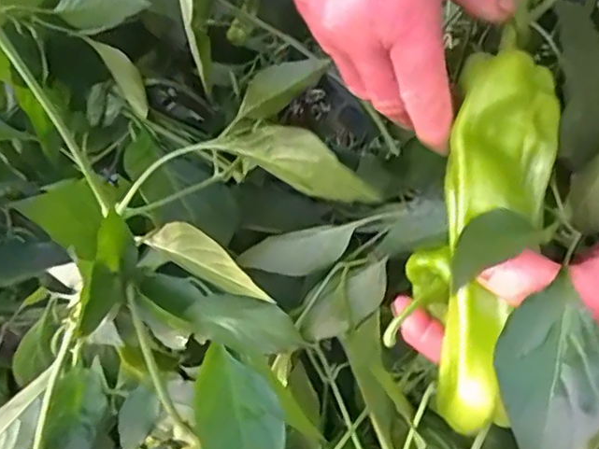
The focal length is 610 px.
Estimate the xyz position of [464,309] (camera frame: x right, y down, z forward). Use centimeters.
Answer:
(7.3, 3.7, 27.0)

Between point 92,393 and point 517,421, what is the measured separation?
23.2 centimetres

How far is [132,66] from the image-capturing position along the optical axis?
38.2cm

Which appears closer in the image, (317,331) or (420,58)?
(420,58)

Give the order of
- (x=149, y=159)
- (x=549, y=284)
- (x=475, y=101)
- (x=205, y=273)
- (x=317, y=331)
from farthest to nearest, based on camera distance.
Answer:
(x=149, y=159), (x=317, y=331), (x=205, y=273), (x=475, y=101), (x=549, y=284)

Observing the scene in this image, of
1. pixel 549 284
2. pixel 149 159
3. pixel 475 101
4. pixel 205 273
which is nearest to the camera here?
pixel 549 284

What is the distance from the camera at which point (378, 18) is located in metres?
0.257

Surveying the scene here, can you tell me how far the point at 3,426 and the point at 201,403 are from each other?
5.25 inches

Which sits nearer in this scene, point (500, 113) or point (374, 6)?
point (374, 6)

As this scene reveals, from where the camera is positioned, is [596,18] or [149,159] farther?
[149,159]

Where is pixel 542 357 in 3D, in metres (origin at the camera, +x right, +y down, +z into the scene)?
(0.096, 0.053, 0.241)

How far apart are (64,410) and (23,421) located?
0.075 feet

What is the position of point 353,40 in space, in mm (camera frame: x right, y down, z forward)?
(24, -81, 269)

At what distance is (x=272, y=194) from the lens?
40.9 centimetres

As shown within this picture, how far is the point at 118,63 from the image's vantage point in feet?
1.244

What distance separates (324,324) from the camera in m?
0.343

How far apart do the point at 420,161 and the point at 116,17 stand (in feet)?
0.689

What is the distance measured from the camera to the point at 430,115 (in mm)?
281

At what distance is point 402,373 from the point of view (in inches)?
13.66

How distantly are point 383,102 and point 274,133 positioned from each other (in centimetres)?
5.6

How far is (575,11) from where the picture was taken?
0.329 m

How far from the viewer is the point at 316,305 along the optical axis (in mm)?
347

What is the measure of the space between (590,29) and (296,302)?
0.719ft
